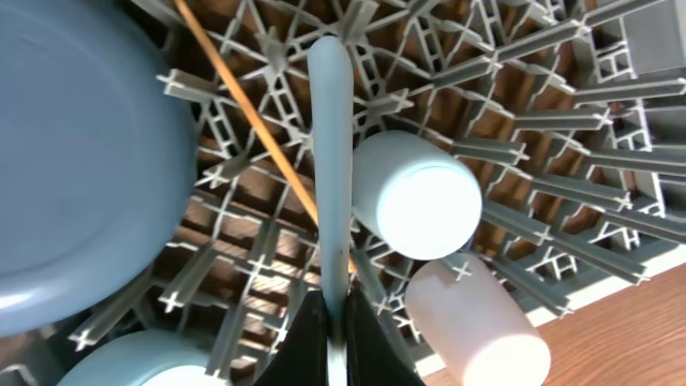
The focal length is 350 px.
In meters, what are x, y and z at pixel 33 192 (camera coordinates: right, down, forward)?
(-0.137, 0.000, 0.154)

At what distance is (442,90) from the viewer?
0.270 m

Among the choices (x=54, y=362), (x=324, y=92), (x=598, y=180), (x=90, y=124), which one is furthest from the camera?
(x=598, y=180)

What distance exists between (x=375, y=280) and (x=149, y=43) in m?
0.193

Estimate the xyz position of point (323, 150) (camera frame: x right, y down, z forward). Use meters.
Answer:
(-0.003, -0.009, 0.073)

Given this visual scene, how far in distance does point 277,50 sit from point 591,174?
0.278 metres

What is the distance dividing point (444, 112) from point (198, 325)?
26.3 cm

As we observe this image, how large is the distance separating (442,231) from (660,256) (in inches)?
9.18

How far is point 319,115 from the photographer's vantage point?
0.070 m

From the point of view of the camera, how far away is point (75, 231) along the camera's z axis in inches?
6.49

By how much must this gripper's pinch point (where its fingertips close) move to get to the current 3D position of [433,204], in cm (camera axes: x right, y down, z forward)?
(4.8, -2.8, 8.1)

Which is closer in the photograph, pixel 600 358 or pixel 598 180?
pixel 598 180

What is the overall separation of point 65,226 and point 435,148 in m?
0.188

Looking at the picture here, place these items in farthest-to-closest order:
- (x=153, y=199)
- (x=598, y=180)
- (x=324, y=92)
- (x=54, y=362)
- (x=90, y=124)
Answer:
1. (x=598, y=180)
2. (x=54, y=362)
3. (x=153, y=199)
4. (x=90, y=124)
5. (x=324, y=92)

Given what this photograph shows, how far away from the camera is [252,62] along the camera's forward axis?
24.9cm

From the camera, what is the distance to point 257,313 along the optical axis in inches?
11.18

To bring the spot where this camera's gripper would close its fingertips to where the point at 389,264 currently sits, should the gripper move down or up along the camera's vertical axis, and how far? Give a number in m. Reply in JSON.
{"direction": "down", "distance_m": 0.025}

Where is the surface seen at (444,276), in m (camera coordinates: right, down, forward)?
(0.076, 0.062, 0.253)

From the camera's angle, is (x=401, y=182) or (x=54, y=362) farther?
(x=54, y=362)

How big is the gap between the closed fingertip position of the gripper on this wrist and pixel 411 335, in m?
0.238

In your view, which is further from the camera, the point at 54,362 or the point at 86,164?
the point at 54,362

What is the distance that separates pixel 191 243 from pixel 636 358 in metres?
0.437

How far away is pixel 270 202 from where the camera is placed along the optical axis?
0.899 ft

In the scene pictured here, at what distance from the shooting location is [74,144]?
16.1 cm

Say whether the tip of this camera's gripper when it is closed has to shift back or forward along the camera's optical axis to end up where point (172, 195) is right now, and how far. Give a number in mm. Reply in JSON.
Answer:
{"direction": "forward", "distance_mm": 97}

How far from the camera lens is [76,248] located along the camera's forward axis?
0.166m

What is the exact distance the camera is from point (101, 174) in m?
0.169
